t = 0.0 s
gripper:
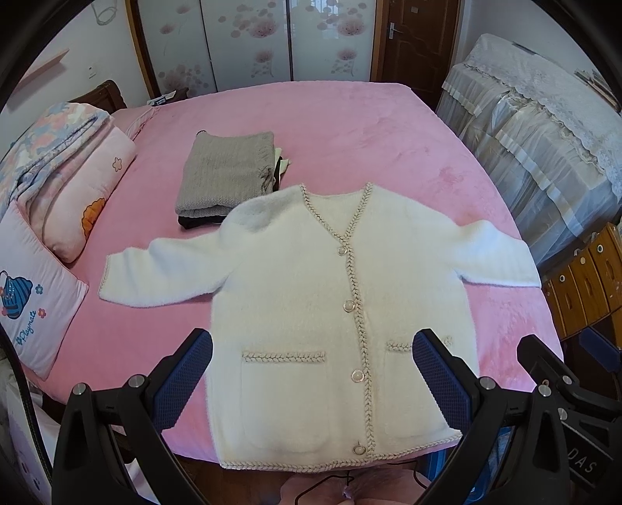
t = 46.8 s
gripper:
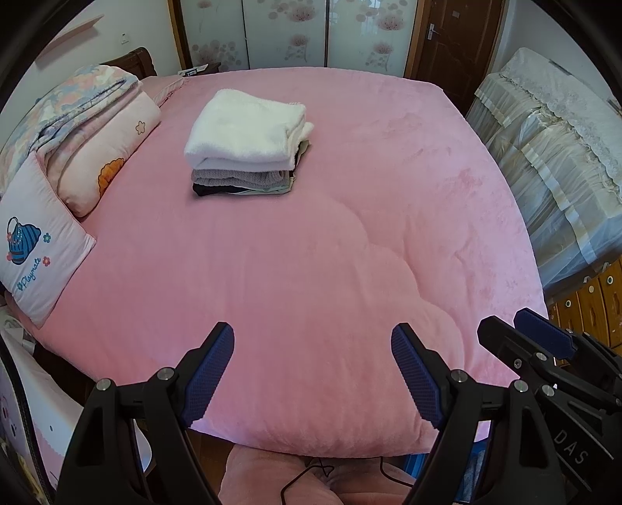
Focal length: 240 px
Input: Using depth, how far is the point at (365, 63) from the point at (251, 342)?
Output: 2264 mm.
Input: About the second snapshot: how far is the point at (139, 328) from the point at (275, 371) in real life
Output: 319 mm.
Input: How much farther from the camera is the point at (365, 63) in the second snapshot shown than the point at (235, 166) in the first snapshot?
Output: 909 mm.
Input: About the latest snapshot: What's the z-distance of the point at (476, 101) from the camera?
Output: 1249 mm.
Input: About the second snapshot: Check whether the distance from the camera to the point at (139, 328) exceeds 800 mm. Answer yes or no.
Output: No.
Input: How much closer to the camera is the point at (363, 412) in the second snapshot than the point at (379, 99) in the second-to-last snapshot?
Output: 665 mm.
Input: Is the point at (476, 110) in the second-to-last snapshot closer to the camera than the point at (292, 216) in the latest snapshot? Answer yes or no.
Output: No.
